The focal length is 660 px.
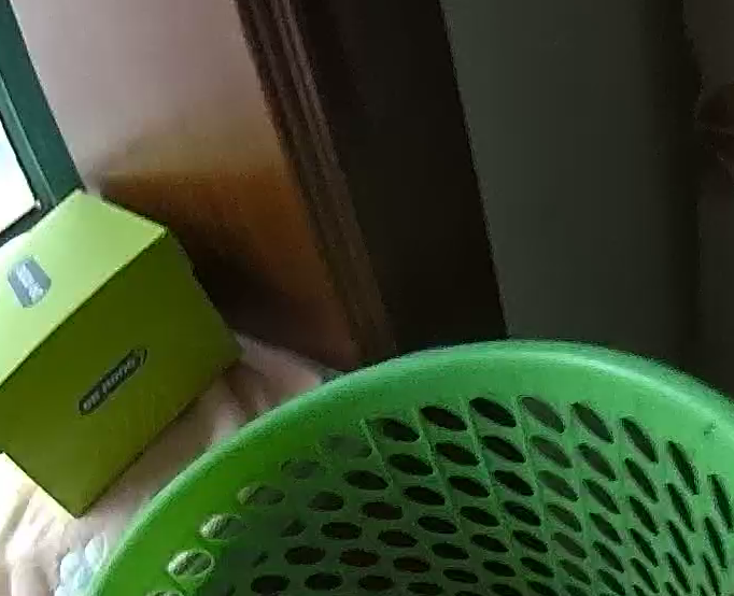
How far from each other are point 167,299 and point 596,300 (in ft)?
0.99

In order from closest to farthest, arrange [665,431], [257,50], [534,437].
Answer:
1. [665,431]
2. [257,50]
3. [534,437]

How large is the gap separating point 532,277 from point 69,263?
0.27m

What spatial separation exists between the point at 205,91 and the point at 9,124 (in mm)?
724

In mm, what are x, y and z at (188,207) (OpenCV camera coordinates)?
(-101, -53, 364)

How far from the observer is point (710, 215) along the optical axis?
47.8 cm

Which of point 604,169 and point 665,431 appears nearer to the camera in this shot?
point 665,431

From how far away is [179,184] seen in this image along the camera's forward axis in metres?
0.36

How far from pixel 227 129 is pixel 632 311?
0.37 meters

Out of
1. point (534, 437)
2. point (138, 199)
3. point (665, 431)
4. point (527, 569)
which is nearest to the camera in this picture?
point (665, 431)

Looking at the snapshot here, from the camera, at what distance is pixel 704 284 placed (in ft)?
1.72

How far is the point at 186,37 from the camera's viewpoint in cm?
26.9

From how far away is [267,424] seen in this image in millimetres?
294

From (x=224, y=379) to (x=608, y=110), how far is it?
11.96 inches

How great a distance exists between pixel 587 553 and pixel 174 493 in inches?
7.69

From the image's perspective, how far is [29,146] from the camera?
836 mm

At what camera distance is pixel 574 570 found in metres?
0.30

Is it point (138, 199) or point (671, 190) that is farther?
point (671, 190)

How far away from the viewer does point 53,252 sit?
388 millimetres

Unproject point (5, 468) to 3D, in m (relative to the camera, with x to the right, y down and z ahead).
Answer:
(-0.251, 0.100, 0.395)

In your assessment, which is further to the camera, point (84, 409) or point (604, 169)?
point (604, 169)

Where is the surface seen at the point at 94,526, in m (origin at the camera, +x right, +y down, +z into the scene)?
(-0.149, 0.112, 0.316)

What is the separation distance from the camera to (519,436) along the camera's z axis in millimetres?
279
